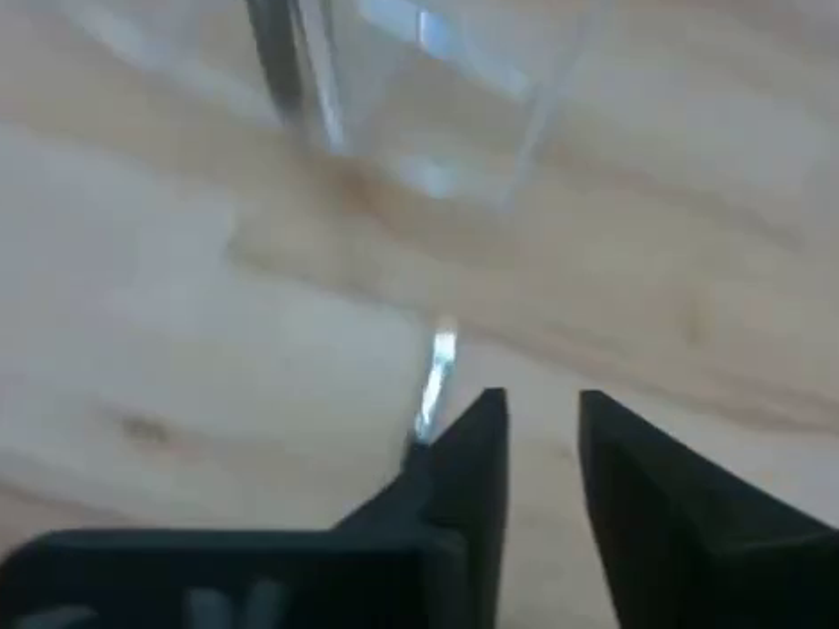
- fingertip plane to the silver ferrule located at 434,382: 6 centimetres
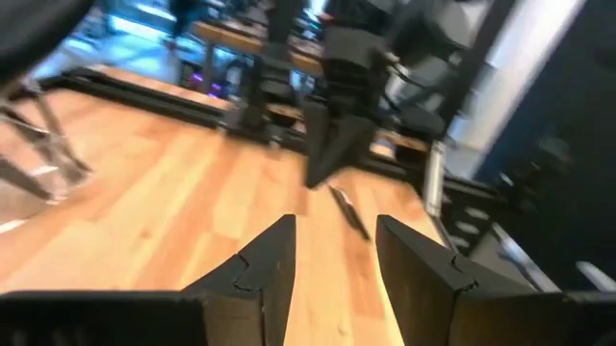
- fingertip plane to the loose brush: 36 centimetres
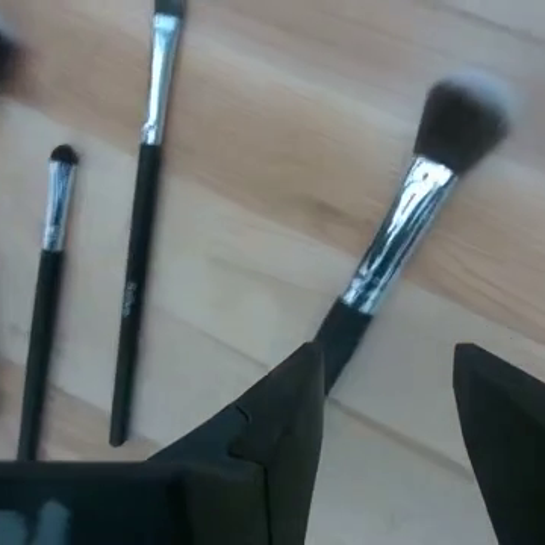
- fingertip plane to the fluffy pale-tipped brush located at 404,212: 4 centimetres
